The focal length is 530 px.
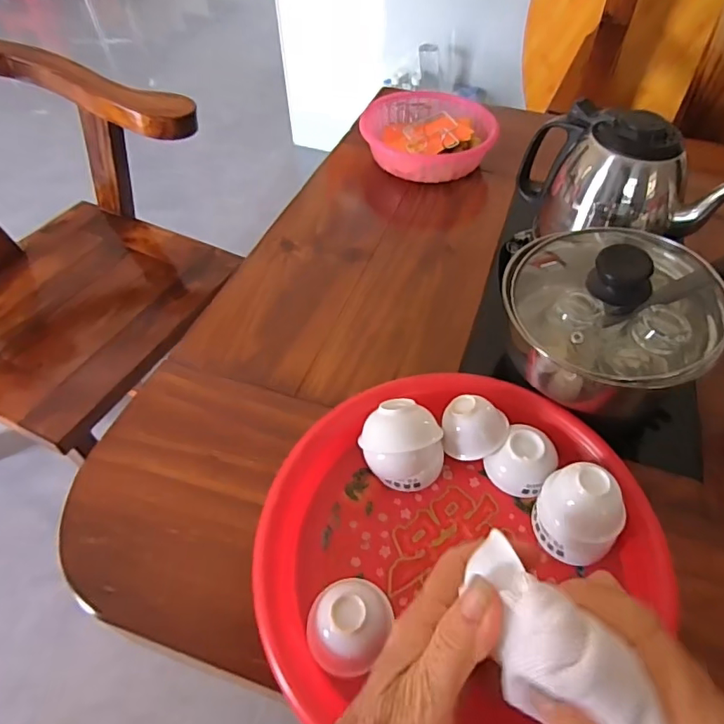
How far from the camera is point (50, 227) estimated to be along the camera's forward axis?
1144mm

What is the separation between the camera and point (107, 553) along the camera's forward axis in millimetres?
373

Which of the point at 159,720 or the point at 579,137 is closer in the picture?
the point at 579,137

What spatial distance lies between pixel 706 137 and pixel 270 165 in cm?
144.2

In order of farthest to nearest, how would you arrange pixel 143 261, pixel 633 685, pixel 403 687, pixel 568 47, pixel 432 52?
1. pixel 432 52
2. pixel 568 47
3. pixel 143 261
4. pixel 403 687
5. pixel 633 685

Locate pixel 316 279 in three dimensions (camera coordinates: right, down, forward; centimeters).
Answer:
(-4.6, -8.5, 53.6)

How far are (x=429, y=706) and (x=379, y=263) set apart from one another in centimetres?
41.2

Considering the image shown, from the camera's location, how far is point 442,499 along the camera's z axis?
15.15 inches

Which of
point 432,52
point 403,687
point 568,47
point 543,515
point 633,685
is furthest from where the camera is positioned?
point 432,52

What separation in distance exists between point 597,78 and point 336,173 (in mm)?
1000

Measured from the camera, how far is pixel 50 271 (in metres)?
1.085

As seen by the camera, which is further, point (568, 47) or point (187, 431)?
point (568, 47)

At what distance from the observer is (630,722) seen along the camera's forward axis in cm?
18.2

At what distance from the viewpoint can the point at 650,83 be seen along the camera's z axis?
1.332 metres

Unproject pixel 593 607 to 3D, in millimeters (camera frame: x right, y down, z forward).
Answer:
(89, 93, 202)

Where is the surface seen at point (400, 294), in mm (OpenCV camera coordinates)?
(39, -68, 520)

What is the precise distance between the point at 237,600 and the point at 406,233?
400 mm

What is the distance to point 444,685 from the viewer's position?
215 millimetres

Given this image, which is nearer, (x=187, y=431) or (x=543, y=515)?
(x=543, y=515)

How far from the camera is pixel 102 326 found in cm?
97.3

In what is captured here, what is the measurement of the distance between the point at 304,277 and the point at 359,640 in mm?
339

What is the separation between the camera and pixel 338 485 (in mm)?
394

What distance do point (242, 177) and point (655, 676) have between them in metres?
1.915
